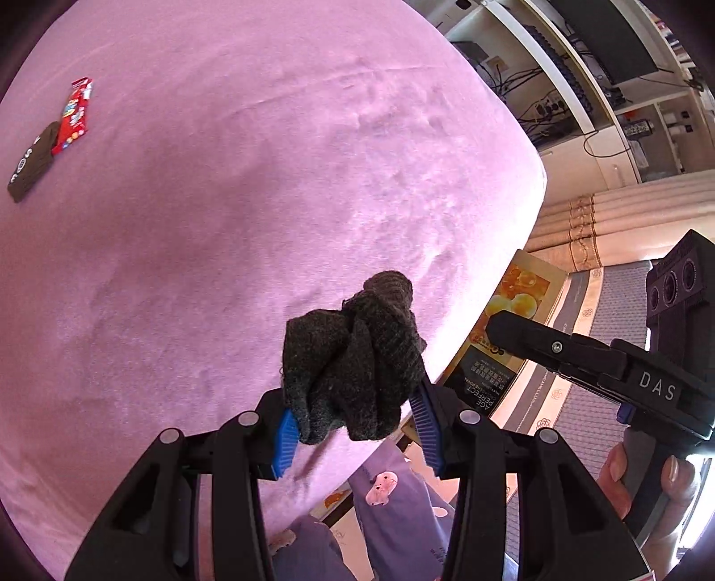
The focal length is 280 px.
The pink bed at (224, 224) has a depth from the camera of 8.2 in.
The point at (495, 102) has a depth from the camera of 16.0 in.
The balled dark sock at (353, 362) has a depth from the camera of 3.3 in.
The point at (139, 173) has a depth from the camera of 6.7 in.
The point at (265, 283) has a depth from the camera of 8.7 in.
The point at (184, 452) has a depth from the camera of 2.4 in.
